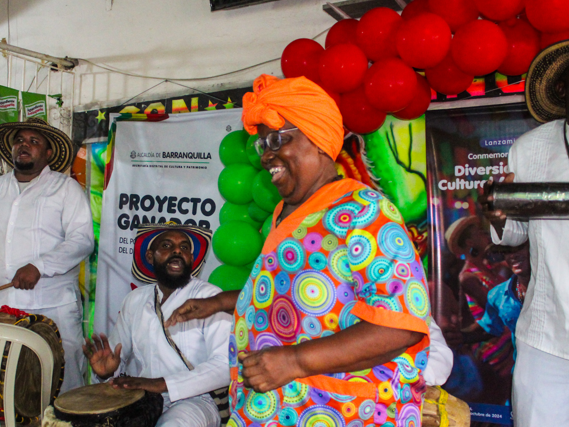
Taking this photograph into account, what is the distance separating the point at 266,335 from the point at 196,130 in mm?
3272

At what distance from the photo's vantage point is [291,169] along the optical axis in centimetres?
171

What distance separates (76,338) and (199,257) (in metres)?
1.29

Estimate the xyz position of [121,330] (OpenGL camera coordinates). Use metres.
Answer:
(-0.96, -0.69, -3.37)

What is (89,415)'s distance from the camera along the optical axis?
2542mm

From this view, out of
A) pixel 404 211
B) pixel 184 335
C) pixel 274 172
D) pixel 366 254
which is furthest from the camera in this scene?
pixel 404 211

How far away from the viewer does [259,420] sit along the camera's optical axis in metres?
1.47

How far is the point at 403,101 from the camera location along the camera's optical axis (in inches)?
123

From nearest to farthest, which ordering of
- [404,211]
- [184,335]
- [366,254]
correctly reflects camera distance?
1. [366,254]
2. [184,335]
3. [404,211]

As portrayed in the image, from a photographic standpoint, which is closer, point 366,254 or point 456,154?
point 366,254

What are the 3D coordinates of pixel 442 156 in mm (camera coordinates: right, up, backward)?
(1010, 362, -3673)

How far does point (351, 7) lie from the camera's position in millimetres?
3791

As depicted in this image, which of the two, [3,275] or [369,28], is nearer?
[369,28]

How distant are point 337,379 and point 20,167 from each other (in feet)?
12.0

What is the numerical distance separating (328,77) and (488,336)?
1.83 m

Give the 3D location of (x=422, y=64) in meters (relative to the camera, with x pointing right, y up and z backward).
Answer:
(0.74, 0.80, -3.08)

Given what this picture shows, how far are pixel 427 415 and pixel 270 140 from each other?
1420 mm

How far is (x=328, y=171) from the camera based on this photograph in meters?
1.74

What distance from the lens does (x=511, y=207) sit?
6.54 ft

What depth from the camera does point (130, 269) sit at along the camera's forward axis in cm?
484

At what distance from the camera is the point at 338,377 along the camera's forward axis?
1.42 metres

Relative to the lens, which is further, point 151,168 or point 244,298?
point 151,168

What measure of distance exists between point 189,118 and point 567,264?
3218 mm
